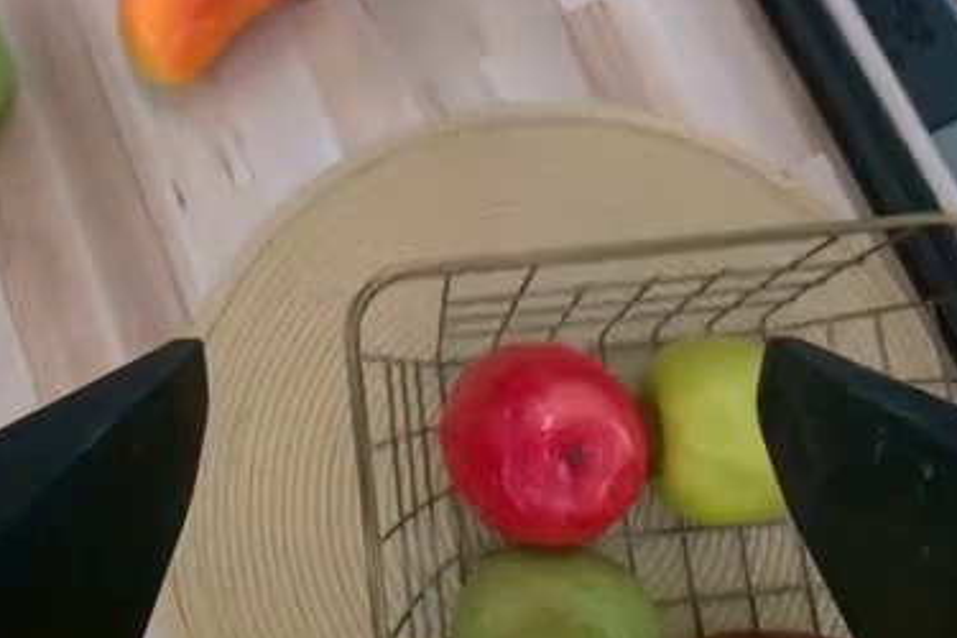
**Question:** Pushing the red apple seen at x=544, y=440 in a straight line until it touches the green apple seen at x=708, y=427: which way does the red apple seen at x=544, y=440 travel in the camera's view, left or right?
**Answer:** Right

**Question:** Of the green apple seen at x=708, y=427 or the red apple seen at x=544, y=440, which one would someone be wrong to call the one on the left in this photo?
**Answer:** The green apple

